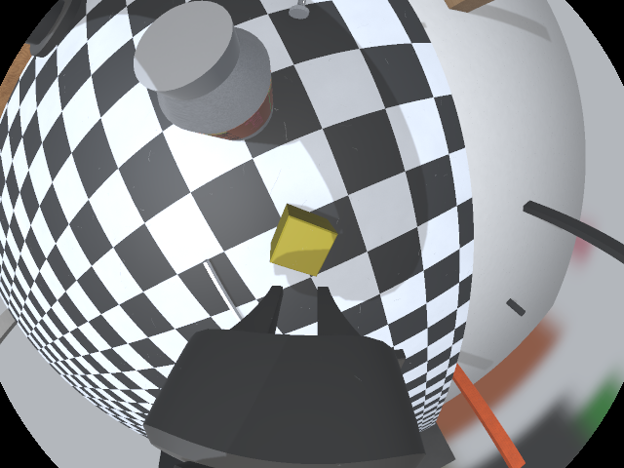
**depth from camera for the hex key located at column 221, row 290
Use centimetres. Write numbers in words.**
Seventeen centimetres.

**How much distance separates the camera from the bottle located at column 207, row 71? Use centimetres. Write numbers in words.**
Four centimetres.

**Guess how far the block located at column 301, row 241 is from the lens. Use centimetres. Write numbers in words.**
Thirteen centimetres.

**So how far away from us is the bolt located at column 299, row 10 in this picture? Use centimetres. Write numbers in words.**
Nine centimetres.

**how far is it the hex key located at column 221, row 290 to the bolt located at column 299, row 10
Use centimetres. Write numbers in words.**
Twenty-three centimetres.

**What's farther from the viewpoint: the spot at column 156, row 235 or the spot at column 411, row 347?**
The spot at column 411, row 347.

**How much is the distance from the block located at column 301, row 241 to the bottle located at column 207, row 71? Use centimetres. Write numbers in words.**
Eleven centimetres.

